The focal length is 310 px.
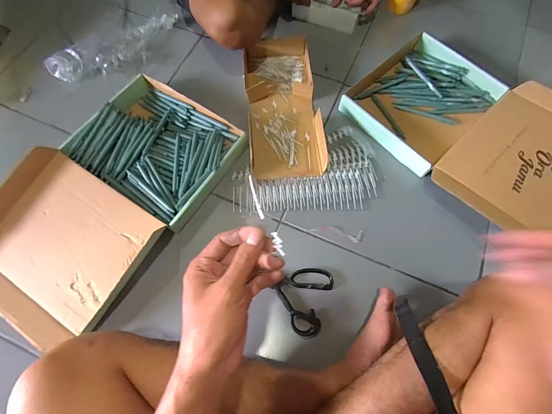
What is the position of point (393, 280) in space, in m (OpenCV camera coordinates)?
(0.224, 0.141, 0.592)

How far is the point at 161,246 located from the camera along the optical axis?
62.1 cm

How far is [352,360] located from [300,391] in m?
0.098

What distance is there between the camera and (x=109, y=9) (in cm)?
87.6

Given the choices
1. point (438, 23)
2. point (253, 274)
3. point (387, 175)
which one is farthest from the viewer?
point (438, 23)

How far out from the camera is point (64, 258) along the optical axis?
0.586 metres

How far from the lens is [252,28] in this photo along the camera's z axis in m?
0.730

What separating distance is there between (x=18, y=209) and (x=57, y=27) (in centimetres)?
55.0

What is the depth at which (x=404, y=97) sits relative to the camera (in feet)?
2.558

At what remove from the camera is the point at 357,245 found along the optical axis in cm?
62.6

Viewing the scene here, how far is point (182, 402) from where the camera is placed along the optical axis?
0.814ft

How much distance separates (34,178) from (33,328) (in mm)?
290

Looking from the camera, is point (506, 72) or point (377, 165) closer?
point (377, 165)

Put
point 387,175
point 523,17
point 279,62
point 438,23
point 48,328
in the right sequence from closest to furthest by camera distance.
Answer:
point 48,328
point 387,175
point 279,62
point 523,17
point 438,23

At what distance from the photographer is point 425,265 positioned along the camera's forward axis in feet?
2.044

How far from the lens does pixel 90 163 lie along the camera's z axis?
0.640m

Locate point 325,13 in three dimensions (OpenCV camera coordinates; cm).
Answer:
(13.4, -52.1, 83.2)

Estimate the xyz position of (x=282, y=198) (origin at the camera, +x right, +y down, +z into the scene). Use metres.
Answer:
(0.015, -0.017, 0.665)

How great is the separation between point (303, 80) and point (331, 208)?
13.71 inches

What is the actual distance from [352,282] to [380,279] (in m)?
0.053

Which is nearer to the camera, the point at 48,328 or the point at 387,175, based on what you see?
the point at 48,328

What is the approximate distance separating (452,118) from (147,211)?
0.711 meters

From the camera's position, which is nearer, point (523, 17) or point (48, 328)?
point (48, 328)
